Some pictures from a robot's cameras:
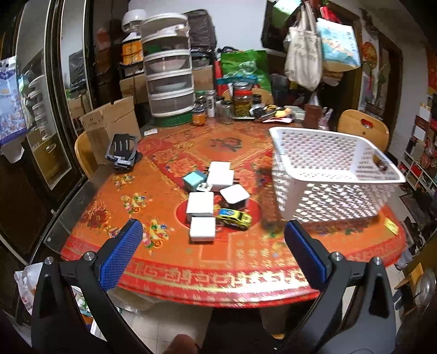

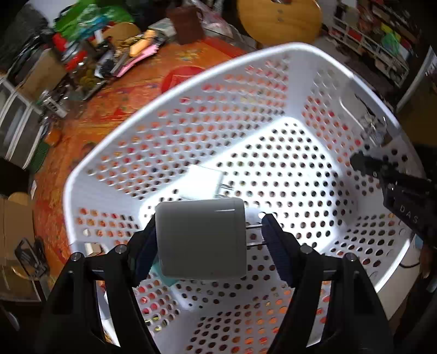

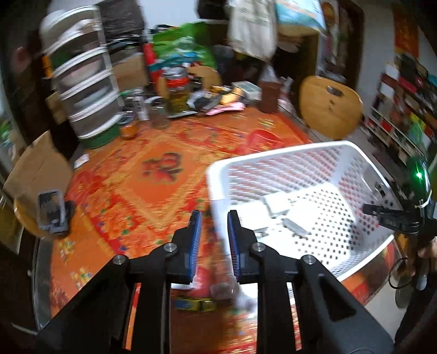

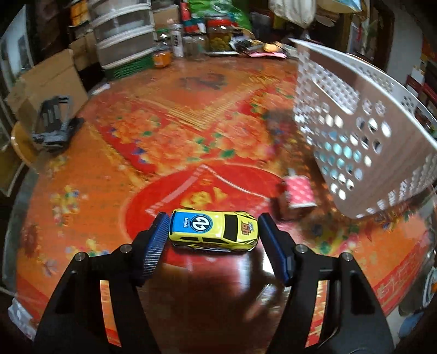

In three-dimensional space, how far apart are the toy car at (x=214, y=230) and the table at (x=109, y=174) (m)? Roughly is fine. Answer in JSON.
{"answer_m": 0.17}

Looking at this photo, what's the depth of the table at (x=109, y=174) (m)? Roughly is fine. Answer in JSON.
{"answer_m": 0.20}

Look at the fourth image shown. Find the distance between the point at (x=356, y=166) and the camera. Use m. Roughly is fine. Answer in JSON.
{"answer_m": 0.10}

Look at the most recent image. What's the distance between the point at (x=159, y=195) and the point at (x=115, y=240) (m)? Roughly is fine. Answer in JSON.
{"answer_m": 0.07}

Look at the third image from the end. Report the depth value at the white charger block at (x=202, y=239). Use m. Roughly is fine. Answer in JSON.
{"answer_m": 0.09}

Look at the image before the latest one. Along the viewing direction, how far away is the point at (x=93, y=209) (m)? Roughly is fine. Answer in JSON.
{"answer_m": 0.36}

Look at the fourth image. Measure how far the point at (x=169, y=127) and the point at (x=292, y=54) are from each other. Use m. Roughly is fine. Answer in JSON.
{"answer_m": 0.67}

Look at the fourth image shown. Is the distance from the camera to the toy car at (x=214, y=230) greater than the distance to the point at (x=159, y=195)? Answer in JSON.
{"answer": false}

